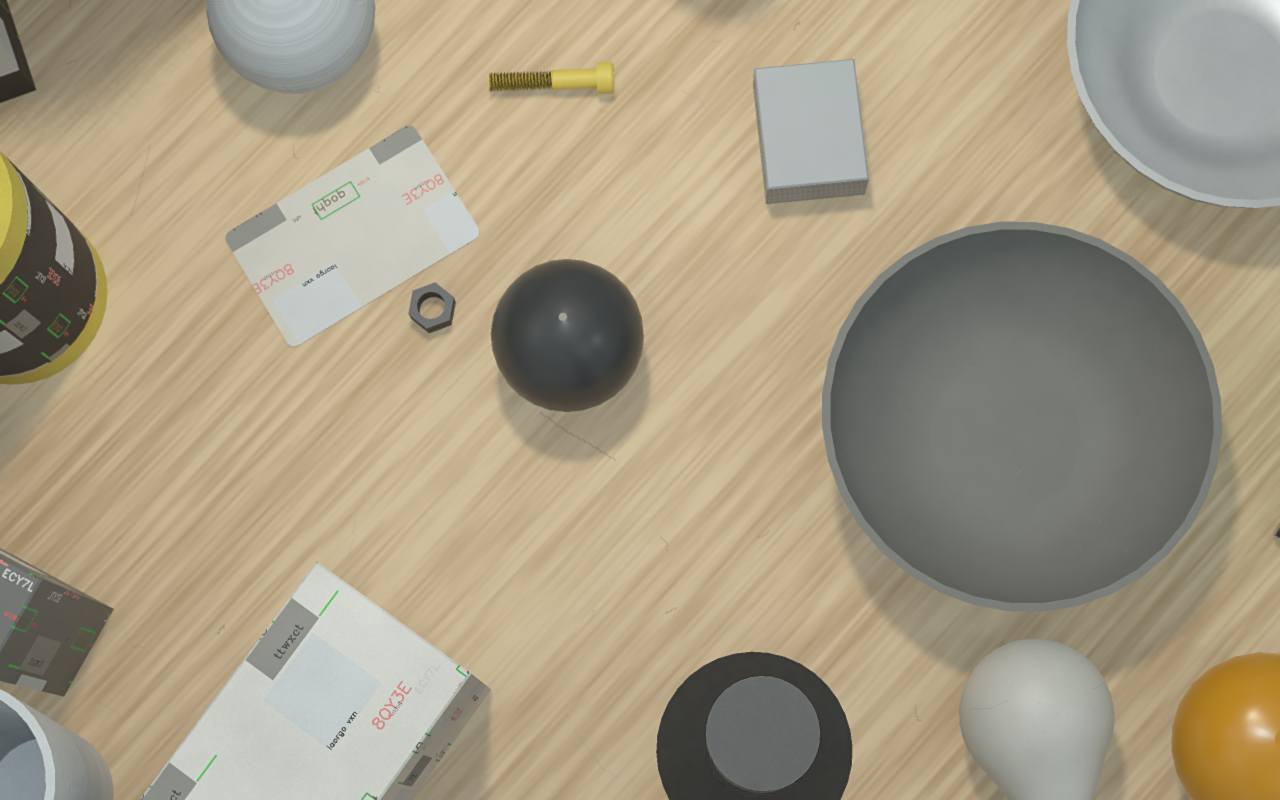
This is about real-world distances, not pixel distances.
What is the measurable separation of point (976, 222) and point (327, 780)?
1.067ft

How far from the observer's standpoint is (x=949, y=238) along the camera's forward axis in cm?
78.7

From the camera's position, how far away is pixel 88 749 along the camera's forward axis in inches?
30.55

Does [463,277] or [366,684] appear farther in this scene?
[463,277]

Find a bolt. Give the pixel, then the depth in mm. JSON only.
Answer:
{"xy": [557, 79], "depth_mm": 842}

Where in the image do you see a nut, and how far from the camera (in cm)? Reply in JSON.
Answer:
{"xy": [430, 293], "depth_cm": 82.9}

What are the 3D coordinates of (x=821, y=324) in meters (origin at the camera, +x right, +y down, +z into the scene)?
(0.070, -0.029, 0.829)

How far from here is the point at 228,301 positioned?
0.837 meters

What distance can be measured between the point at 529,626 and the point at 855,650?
0.399 ft

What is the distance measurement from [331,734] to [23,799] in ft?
0.473

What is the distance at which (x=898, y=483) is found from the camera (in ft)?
2.642

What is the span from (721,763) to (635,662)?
9.35 inches

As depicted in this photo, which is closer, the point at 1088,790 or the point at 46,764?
the point at 46,764

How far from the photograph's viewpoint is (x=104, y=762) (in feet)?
2.614

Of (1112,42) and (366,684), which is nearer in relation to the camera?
(366,684)

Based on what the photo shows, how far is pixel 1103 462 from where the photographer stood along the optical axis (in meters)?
0.810

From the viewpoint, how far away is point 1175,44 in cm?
84.4

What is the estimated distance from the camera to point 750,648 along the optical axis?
0.804 m

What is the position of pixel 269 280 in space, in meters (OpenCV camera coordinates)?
(-0.144, -0.046, 0.837)
